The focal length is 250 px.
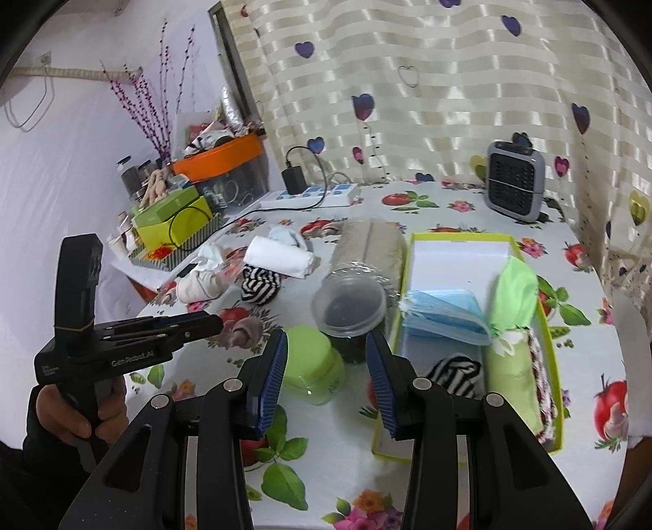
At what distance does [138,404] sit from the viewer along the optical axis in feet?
0.79

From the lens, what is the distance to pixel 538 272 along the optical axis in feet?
0.82

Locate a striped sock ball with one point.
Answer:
[261,285]

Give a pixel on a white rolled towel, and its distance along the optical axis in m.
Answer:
(279, 257), 0.363 m

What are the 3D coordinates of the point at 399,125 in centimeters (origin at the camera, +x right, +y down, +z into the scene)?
(16.6, -33.0, 47.0)

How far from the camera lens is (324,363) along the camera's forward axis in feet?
0.60

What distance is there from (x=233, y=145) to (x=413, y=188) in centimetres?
48.9

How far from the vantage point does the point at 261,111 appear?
58.9cm

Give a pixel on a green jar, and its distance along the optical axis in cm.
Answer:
[312,365], 18.1 cm

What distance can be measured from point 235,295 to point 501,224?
46.8 centimetres

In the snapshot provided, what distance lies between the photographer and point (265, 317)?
0.32 metres

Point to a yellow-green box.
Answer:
(461, 239)

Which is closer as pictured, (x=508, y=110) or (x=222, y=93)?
(x=508, y=110)

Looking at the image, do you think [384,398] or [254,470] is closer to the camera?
[384,398]

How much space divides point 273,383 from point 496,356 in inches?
7.18

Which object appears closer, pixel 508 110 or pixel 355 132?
pixel 508 110

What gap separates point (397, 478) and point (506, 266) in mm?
210

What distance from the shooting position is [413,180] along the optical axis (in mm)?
570

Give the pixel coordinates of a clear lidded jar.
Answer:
(351,306)

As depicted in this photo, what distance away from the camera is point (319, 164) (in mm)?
636

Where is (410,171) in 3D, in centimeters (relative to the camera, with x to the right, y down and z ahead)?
(21.0, -25.0, 55.4)

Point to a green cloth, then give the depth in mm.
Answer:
(512, 298), 184 mm

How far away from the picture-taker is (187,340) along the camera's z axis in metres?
0.18
